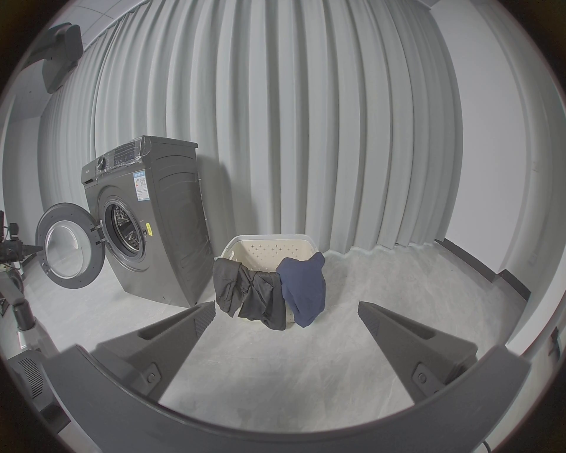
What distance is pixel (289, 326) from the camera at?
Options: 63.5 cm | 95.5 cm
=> 63.5 cm
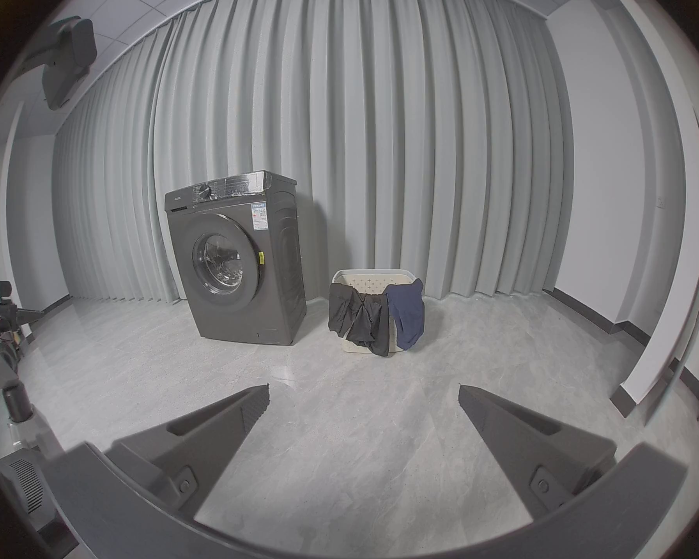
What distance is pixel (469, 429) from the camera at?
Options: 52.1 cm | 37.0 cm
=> 52.1 cm
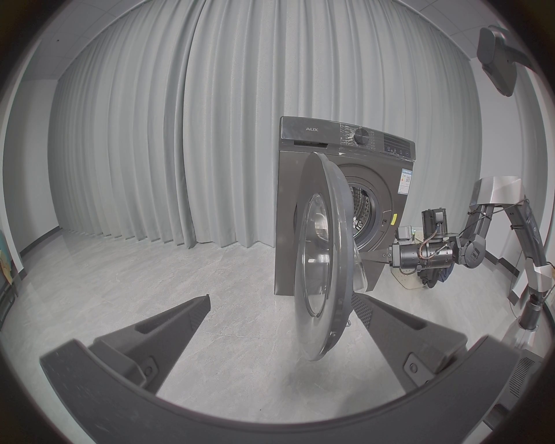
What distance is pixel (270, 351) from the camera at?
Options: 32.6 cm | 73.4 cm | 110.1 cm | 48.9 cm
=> 48.9 cm
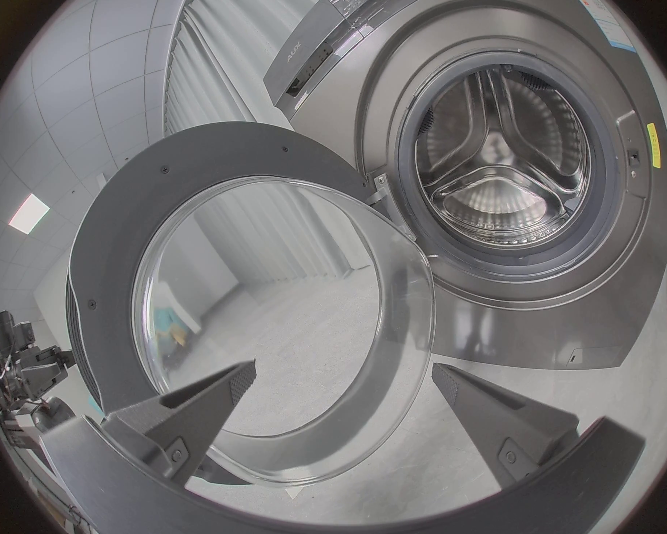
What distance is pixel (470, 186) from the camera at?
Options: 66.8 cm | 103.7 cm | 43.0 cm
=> 43.0 cm
